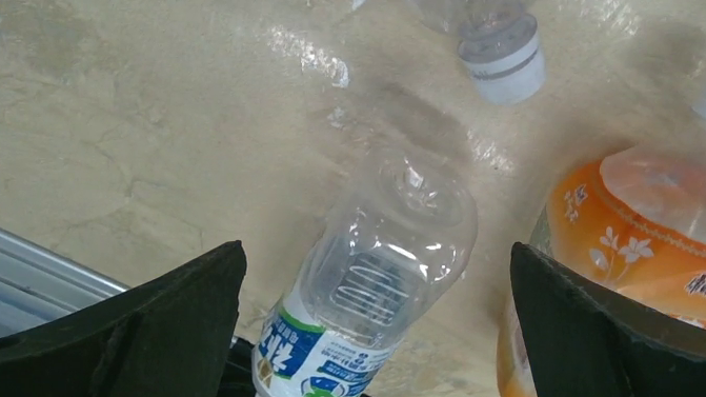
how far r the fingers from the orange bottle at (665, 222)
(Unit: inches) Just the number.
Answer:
4.2
